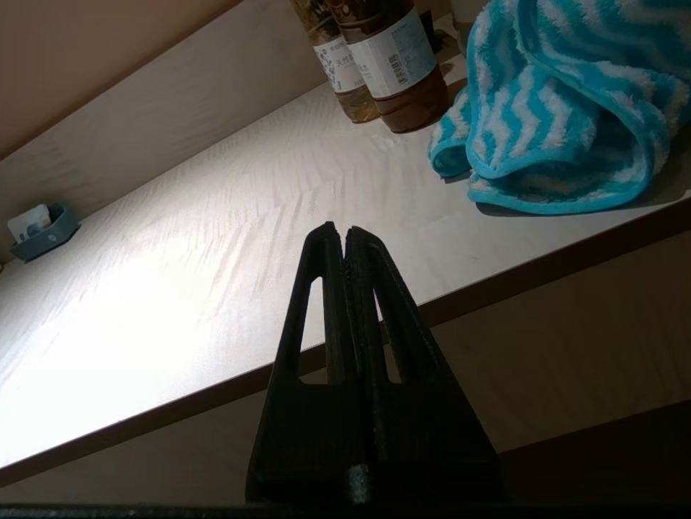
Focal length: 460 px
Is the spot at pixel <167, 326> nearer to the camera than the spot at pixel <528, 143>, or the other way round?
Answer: spot at pixel <528, 143>
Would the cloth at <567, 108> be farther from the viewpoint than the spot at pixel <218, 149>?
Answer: no
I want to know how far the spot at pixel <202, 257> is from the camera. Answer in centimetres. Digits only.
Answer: 44.7
